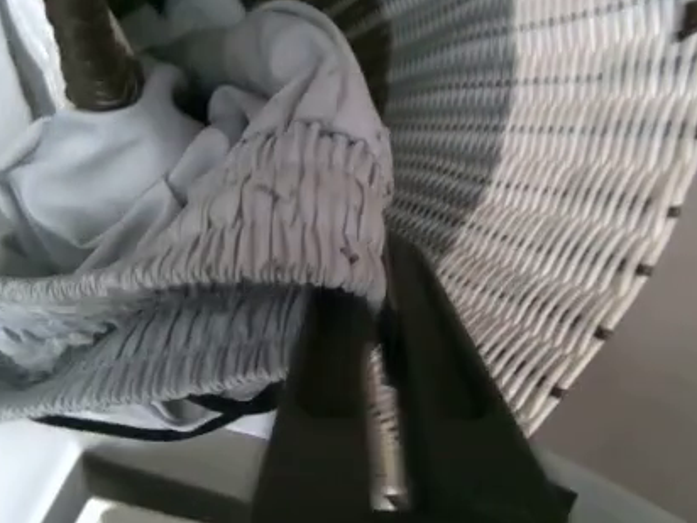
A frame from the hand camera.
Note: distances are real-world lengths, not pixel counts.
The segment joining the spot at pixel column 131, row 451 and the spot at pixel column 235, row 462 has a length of 132 mm.
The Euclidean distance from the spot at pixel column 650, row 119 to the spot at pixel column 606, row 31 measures 64 mm.
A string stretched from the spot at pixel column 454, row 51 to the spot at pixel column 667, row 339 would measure 538 mm.
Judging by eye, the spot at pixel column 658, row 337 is 765 mm from the camera.
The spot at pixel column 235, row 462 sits 682 mm from the camera.
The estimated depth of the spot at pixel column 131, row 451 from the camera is 613 mm.
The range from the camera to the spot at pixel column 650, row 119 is 326 mm.
